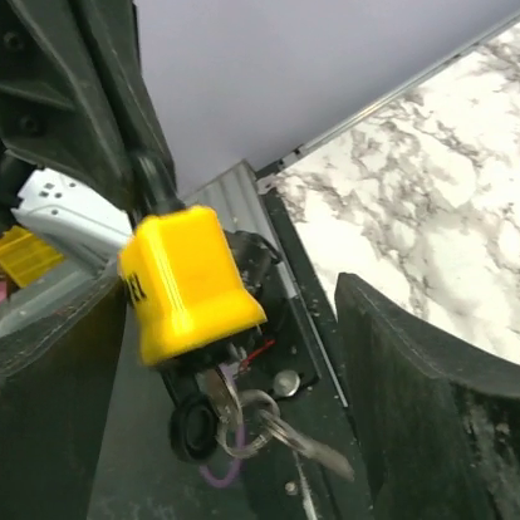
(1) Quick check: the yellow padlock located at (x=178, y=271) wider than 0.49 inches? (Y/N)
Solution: Y
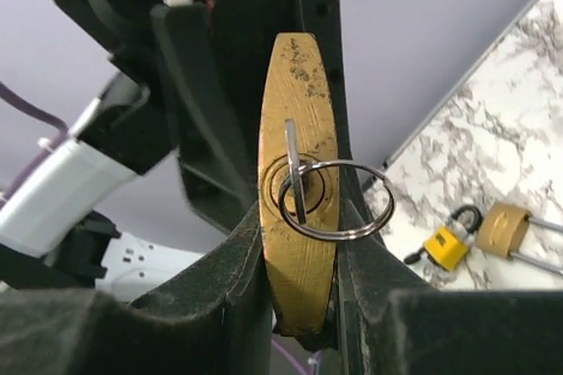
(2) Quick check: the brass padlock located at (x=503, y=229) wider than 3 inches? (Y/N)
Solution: N
